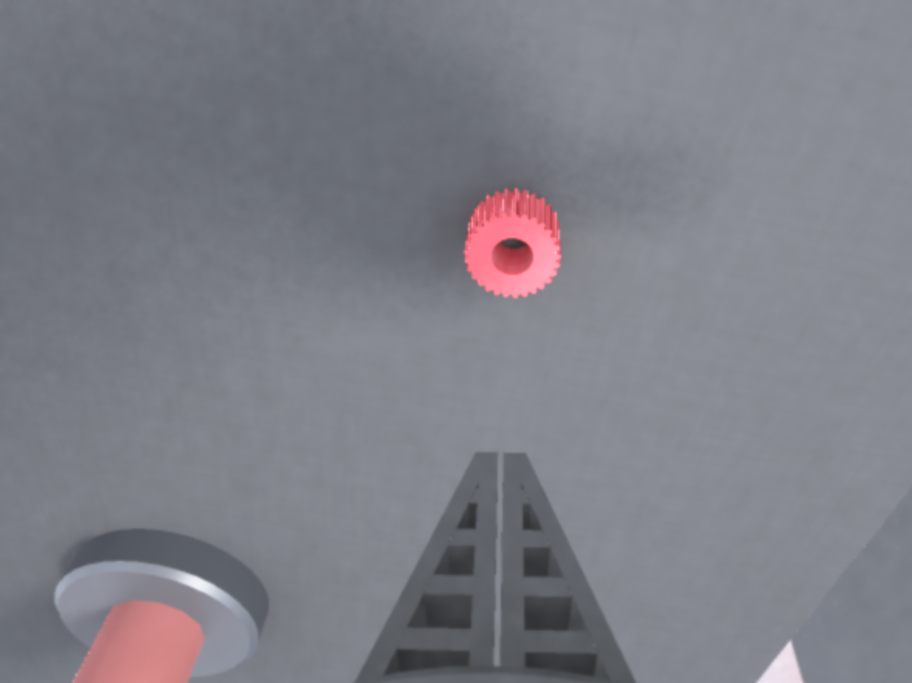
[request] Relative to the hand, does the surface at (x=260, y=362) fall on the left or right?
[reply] left
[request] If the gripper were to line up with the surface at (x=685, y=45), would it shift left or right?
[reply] right
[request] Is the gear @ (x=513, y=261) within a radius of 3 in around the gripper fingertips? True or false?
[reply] False
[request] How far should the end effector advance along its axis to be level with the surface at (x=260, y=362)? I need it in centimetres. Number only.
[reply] 10.3
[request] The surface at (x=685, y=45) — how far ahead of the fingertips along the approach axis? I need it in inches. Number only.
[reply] 3.9
